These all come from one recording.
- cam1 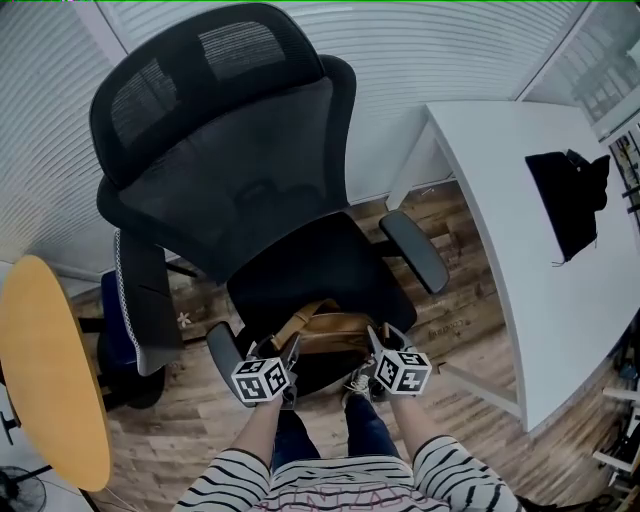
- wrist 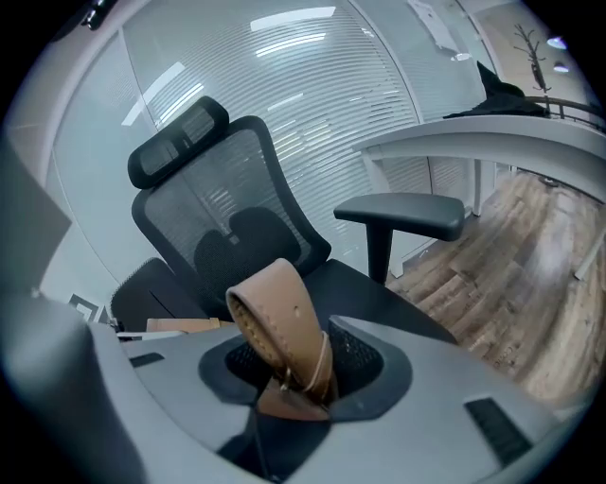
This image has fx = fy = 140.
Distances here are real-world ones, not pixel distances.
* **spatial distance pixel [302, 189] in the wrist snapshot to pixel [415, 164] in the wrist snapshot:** 59.2 cm
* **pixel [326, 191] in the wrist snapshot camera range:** 57.2 cm
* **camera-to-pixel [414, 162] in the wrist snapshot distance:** 55.2 cm
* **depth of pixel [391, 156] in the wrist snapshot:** 35.2 cm
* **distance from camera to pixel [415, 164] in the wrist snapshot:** 55.9 cm
